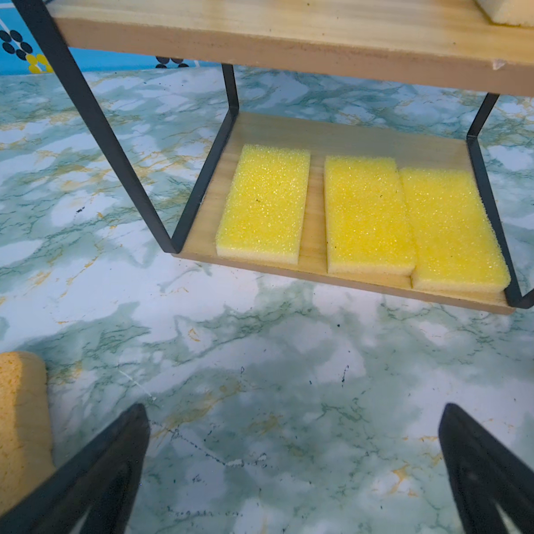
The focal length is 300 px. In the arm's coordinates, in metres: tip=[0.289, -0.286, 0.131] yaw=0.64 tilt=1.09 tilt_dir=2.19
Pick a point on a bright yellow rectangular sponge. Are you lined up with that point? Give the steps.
Bright yellow rectangular sponge: pixel (260, 230)
Spot straight below the gripper: (282, 450)
Error right in the image ~ -0.021 m
Error up in the image ~ 0.141 m
Image right, in the arm's axes = (cos(yaw), sin(yaw)) = (cos(0.64), sin(0.64)) = (0.802, 0.597)
Image up, in the arm's axes = (-sin(yaw), cos(yaw)) = (-0.597, 0.802)
Move = error right * image right + error up * image up = -0.021 * (0.802, 0.597) + 0.141 * (-0.597, 0.802) = (-0.101, 0.101) m
Goal = tip + move = (0.289, -0.286) + (-0.101, 0.101) = (0.188, -0.185) m
Length of the move = sqrt((-0.101)**2 + 0.101**2) = 0.143 m
Lined up (within 0.02 m)? 0.143 >= 0.02, so no
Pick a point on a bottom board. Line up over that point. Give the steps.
Bottom board: pixel (325, 138)
Spot straight below the gripper: (282, 450)
Error right in the image ~ 0.045 m
Error up in the image ~ 0.285 m
Image right, in the arm's axes = (cos(yaw), sin(yaw)) = (cos(0.64), sin(0.64)) = (0.802, 0.597)
Image up, in the arm's axes = (-sin(yaw), cos(yaw)) = (-0.597, 0.802)
Move = error right * image right + error up * image up = 0.045 * (0.802, 0.597) + 0.285 * (-0.597, 0.802) = (-0.134, 0.255) m
Goal = tip + move = (0.289, -0.286) + (-0.134, 0.255) = (0.155, -0.031) m
Length of the move = sqrt((-0.134)**2 + 0.255**2) = 0.288 m
Lined up before the move (within 0.02 m)? 0.288 >= 0.02, so no
